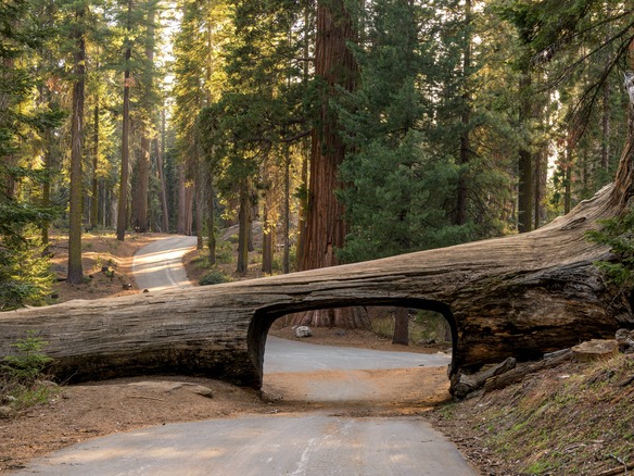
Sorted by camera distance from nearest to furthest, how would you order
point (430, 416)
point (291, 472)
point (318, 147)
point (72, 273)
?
point (291, 472) < point (430, 416) < point (318, 147) < point (72, 273)

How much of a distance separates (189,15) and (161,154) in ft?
143

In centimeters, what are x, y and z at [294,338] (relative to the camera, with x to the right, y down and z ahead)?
(-85, 389, 2546)

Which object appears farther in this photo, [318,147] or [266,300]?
[318,147]

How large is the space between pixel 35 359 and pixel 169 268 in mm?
30832

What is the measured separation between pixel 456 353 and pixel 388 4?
45.4ft

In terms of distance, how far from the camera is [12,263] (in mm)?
15390

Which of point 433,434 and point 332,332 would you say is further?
point 332,332

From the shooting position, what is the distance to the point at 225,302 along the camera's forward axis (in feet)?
44.4

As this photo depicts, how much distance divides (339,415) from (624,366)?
5.29 meters

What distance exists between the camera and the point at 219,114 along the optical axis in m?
25.7

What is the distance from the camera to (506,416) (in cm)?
897

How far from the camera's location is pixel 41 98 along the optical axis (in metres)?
39.1

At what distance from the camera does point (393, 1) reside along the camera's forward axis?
22.3 meters

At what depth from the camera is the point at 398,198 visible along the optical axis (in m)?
20.7

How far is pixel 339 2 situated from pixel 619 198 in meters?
14.5

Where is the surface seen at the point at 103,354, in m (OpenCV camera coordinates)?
(-4.24, 2.33, 13.26)

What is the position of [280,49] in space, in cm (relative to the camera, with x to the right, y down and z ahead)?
(-140, -732, 2553)

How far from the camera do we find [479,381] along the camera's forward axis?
11.8m

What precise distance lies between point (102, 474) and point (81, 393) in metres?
5.21

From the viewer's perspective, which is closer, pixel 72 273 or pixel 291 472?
pixel 291 472

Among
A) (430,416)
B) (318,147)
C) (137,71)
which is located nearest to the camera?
(430,416)

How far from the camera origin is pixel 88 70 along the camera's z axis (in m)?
32.7
